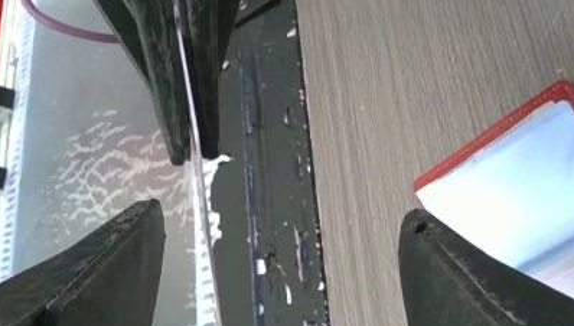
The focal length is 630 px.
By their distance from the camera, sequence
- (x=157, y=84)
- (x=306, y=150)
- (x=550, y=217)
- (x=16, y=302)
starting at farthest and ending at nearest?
(x=306, y=150)
(x=550, y=217)
(x=157, y=84)
(x=16, y=302)

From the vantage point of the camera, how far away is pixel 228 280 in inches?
18.33

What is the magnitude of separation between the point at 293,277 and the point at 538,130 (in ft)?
0.622

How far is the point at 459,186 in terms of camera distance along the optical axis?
340 millimetres

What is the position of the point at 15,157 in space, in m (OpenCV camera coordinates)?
(-0.348, -0.007, 0.800)

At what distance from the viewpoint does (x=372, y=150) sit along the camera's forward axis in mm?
403

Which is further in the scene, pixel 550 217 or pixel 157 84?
pixel 550 217

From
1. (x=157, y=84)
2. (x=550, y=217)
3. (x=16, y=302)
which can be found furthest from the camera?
(x=550, y=217)

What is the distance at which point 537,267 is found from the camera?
0.988 feet

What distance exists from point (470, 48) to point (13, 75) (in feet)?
2.315

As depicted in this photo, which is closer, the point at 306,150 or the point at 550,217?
the point at 550,217

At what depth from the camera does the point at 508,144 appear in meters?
0.326

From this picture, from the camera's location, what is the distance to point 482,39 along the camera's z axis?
36.4 centimetres

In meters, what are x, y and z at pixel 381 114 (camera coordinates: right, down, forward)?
(0.061, -0.032, 0.404)

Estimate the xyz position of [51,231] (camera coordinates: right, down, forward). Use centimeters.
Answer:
(-25.6, 7.4, 68.0)

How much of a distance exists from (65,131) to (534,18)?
1.777 ft

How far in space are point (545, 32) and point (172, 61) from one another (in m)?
0.251

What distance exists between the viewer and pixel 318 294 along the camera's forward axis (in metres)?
0.407

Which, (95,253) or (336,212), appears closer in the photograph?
(95,253)

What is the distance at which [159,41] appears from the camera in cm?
15.7

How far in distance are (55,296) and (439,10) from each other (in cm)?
34.5

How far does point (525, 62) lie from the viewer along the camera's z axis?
1.118 ft
